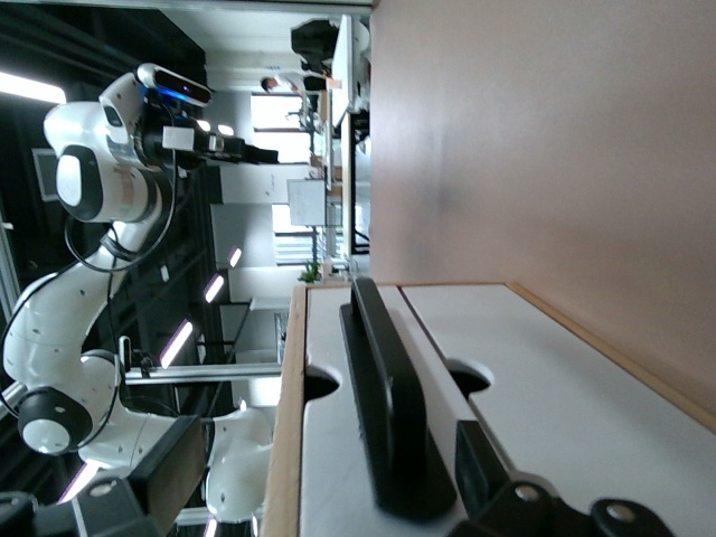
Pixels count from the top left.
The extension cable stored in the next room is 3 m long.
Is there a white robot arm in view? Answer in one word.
Yes
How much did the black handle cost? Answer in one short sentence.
I can't tell the handle's price from a photo.
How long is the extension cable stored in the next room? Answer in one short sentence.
The extension cable is 3 m long.
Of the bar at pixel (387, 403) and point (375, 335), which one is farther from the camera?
point (375, 335)
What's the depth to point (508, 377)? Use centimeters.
22.5 centimetres
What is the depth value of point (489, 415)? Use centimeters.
19.2 centimetres
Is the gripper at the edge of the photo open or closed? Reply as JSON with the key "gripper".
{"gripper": "open"}
